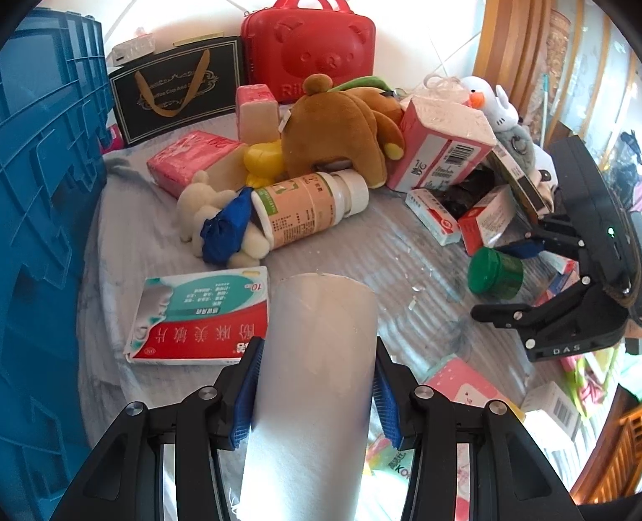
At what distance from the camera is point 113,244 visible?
20.8 centimetres

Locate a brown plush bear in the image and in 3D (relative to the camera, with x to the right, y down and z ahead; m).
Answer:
(343, 124), at (0.019, -0.116, 0.197)

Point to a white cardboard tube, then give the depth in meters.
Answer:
[318,367], 0.078 meters

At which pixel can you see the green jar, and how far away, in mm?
(495,272), 179 mm

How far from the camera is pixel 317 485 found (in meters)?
0.058

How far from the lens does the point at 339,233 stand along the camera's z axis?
0.241 metres

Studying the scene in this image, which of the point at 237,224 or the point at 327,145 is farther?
the point at 327,145

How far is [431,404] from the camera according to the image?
0.068 m

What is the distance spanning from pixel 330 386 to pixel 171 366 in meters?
0.134

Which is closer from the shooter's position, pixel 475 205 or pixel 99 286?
pixel 99 286

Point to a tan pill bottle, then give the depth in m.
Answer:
[309, 207], 0.203 m

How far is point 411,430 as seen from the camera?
6.2cm

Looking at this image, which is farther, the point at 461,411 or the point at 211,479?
the point at 461,411

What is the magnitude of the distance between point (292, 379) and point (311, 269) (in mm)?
140

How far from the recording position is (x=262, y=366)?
0.285ft

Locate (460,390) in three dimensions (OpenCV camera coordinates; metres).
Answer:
(0.075, 0.068, 0.110)

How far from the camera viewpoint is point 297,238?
219 mm

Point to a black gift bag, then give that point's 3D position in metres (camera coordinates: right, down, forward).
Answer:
(175, 90), at (-0.284, -0.343, 0.368)

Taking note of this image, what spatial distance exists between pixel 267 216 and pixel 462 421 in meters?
0.176

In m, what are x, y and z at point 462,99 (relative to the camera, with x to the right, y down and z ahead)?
(0.161, -0.185, 0.219)

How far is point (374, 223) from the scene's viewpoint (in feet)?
0.830

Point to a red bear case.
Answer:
(309, 44)

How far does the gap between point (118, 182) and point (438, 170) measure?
43.3 centimetres
